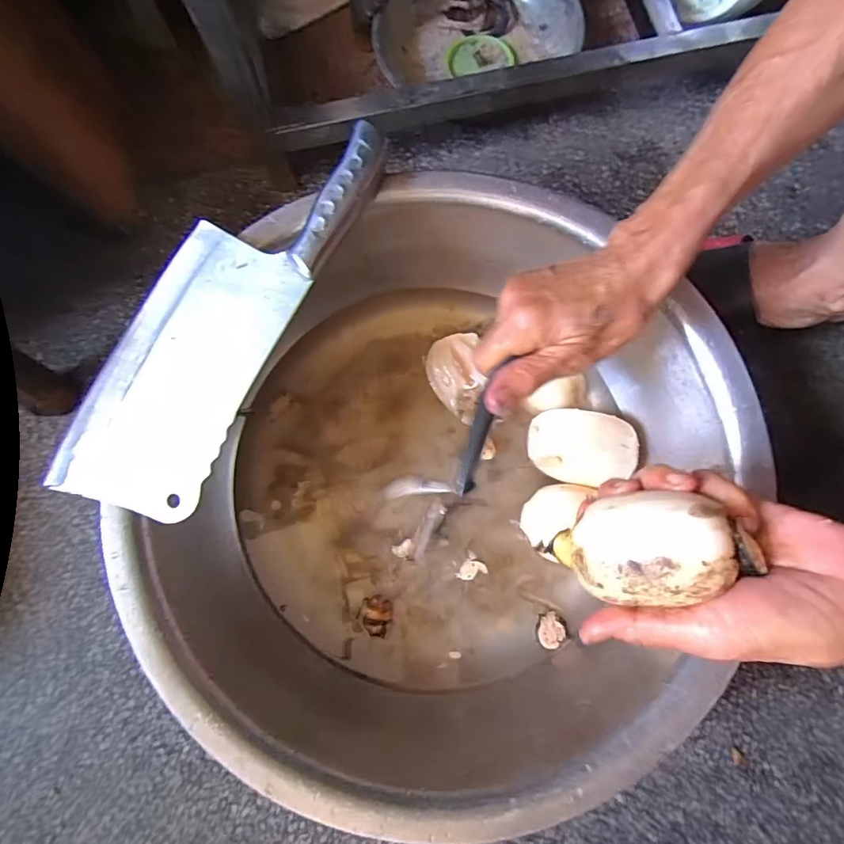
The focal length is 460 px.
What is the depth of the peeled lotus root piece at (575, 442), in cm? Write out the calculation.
Endpoints: (527, 438), (639, 456)
True size ≈ 9.7 cm
Size in pixels = √((639 - 527)² + (456 - 438)²) = 113 px
Distance = focal length · true size / size in pixels = 460 · 9.7 / 113 = 39.5 cm
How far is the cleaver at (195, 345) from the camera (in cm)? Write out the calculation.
Endpoints: (364, 120), (139, 515)
True size ≈ 31.6 cm
Size in pixels = √((364 - 139)² + (515 - 120)²) = 455 px
Distance = focal length · true size / size in pixels = 460 · 31.6 / 455 = 31.9 cm
